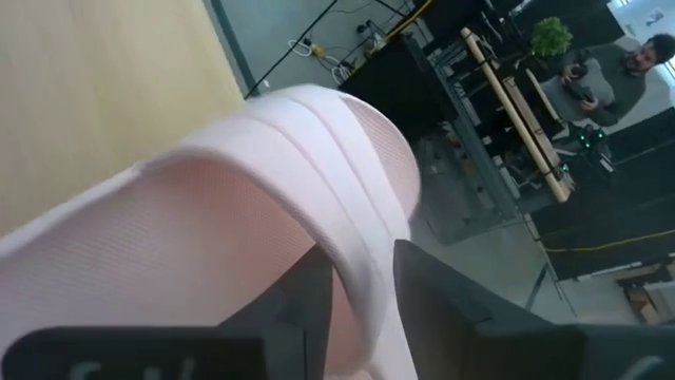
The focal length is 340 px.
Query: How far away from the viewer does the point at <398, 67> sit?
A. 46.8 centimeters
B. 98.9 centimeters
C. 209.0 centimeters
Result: C
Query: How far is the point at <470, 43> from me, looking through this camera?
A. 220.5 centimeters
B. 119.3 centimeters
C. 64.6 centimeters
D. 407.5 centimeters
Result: A
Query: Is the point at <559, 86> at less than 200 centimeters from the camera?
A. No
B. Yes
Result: A
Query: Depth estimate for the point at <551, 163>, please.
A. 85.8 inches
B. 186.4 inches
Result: A
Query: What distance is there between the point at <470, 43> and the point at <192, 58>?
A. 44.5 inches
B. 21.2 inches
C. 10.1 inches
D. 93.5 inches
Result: D
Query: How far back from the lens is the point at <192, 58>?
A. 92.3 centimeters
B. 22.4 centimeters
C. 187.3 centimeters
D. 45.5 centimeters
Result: B
